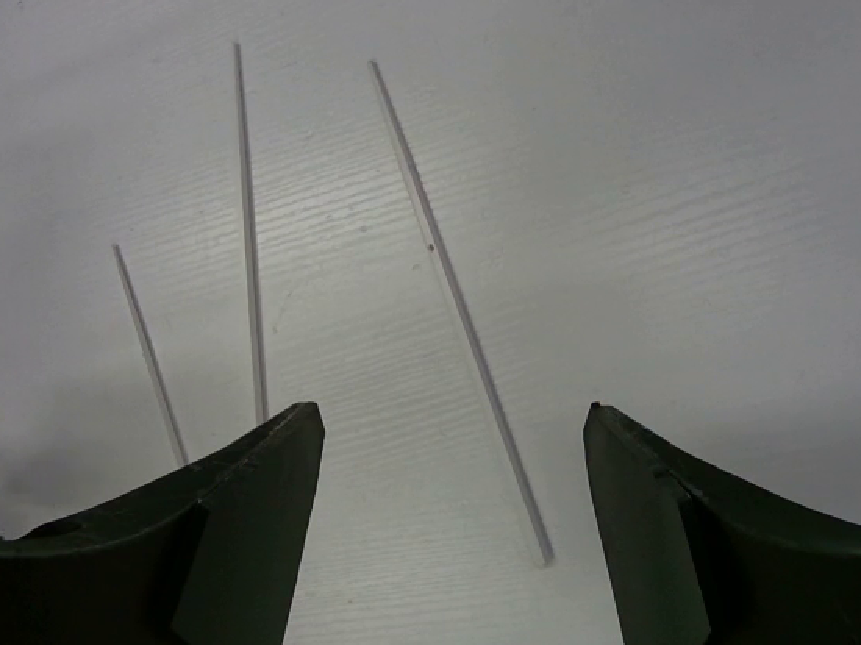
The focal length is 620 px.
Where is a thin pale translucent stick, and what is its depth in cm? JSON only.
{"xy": [539, 545], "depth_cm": 26.5}
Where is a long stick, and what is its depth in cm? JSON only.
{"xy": [255, 310], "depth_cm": 28.8}
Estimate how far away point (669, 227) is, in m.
0.244
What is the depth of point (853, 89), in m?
0.226
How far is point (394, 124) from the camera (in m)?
0.266
